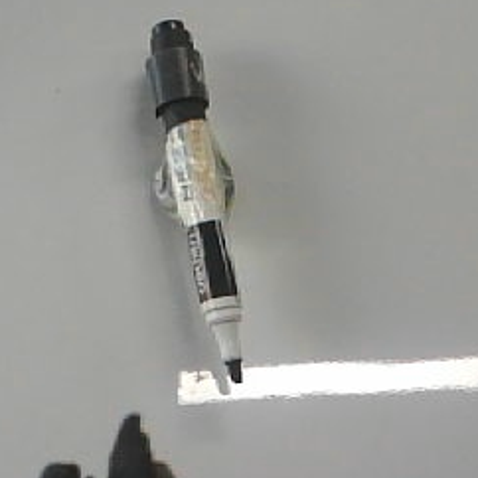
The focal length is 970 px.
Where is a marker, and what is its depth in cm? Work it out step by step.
Location: (194, 178)
Edge pixels: (180, 23), (205, 320)
Apparent size = sqrt((205 - 180)^2 + (320 - 23)^2) = 298 px
Actual size ≈ 11.0 cm
Distance = focal length * actual size / apparent size = 970 * 11.0 / 298 = 35.8 cm
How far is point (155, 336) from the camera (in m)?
0.364
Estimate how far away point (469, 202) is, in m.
0.370
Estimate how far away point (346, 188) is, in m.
0.372
